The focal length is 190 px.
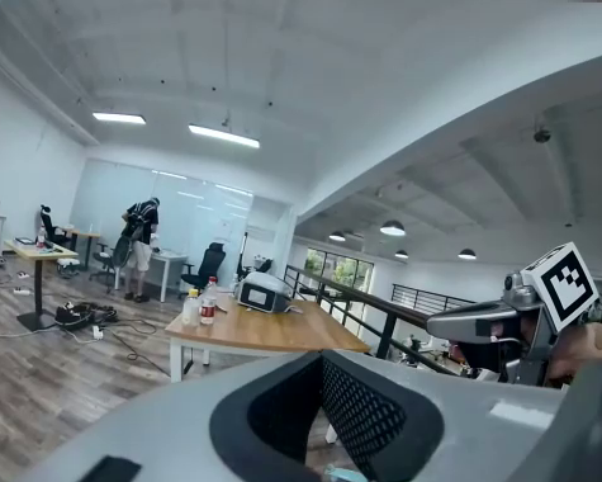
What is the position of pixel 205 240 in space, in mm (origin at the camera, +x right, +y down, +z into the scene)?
(-2007, -29, 3895)

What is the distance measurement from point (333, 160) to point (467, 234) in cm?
573.1

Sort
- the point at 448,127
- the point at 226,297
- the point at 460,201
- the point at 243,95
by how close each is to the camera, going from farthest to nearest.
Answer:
the point at 460,201 > the point at 243,95 > the point at 226,297 > the point at 448,127

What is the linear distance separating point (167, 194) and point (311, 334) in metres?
4.316

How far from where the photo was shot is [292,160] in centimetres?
438.1

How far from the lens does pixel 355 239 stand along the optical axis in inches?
273.22

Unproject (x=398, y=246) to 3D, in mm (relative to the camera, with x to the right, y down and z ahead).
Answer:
(3902, 198, 7086)

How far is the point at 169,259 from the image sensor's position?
284.8cm

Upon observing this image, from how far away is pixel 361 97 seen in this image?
2.389 m

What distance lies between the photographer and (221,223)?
4.021 meters

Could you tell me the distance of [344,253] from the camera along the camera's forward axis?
23.834 feet

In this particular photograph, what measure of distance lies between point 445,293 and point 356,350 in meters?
6.985

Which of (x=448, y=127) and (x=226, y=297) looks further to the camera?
(x=226, y=297)

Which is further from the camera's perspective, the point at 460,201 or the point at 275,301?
the point at 460,201

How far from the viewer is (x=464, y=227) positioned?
17.546 feet

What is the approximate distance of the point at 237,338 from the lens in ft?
2.632

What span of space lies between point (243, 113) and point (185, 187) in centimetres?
195.5

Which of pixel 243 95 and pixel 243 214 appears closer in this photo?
pixel 243 95

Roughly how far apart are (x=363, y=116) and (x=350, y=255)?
566.5cm

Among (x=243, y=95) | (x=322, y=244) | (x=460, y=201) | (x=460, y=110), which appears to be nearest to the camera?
(x=460, y=110)

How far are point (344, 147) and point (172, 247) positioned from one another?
3.747m

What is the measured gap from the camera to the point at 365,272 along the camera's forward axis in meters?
7.421

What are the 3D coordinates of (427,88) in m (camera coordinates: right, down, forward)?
(0.967, -1.251, 1.120)
